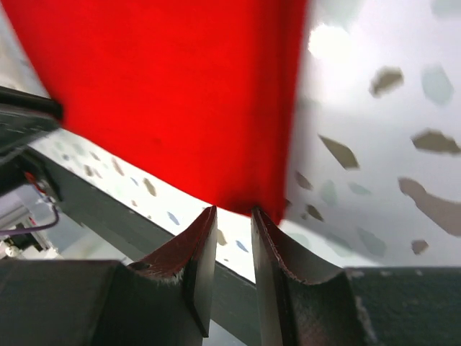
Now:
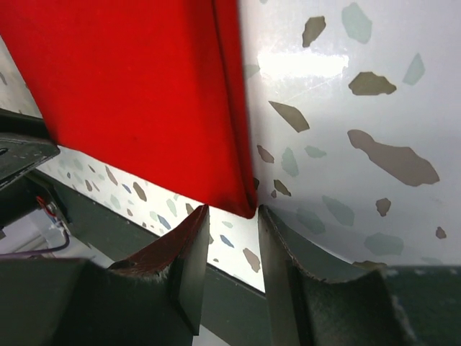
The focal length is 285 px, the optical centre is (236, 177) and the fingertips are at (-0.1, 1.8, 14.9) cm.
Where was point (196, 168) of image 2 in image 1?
[224, 182]
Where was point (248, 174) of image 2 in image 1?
[281, 195]
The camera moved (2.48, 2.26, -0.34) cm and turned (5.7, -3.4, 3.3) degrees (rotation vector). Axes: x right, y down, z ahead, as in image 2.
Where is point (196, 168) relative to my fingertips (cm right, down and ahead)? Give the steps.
Match in image 1: (224, 182)
Lens distortion: small
With the camera's turn undone = (224, 182) rotated by (-5.7, 3.4, -3.3) degrees = (242, 211)
Shift in x = 242 − 196 = 46 px
Pixels from centre = 242 − 236 = 6 px
Depth = (focal length × move right − pixels from centre × move ahead) ÷ shift = (285 × 2.48 − 6 × (-0.34)) ÷ 46 = (706.8 − (-2.04)) ÷ 46 = 708.84 ÷ 46 = 15.4 cm
Right of the camera = (x − centre x) × depth ÷ focal length = (196 − 236) × 15.4 ÷ 285 = -2.2 cm
Down from the camera = (y − centre y) × depth ÷ focal length = (168 − 177) × 15.4 ÷ 285 = -0.5 cm
Offset = (right, down, depth) − fingertips = (-2.2, -0.5, 15.4) − (-0.1, 1.8, 14.9) = (-2.1, -2.3, 0.5) cm
Would closing now pinch that exact spot? no
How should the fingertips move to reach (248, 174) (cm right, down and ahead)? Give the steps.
Match in image 1: (281, 195)
Lens distortion: small
With the camera's turn undone = (281, 195) rotated by (-5.7, 3.4, -3.3) degrees = (301, 221)
Shift in x = 301 − 248 = 53 px
Pixels from centre = 301 − 236 = 65 px
Depth = (focal length × move right − pixels from centre × move ahead) ÷ shift = (285 × 2.48 − 65 × (-0.34)) ÷ 53 = (706.8 − (-22.1)) ÷ 53 = 728.9 ÷ 53 = 13.8 cm
Right of the camera = (x − centre x) × depth ÷ focal length = (248 − 236) × 13.8 ÷ 285 = 0.6 cm
Down from the camera = (y − centre y) × depth ÷ focal length = (174 − 177) × 13.8 ÷ 285 = -0.1 cm
Offset = (right, down, depth) − fingertips = (0.6, -0.1, 13.8) − (-0.1, 1.8, 14.9) = (0.7, -1.9, -1.1) cm
Would closing now pinch that exact spot? no
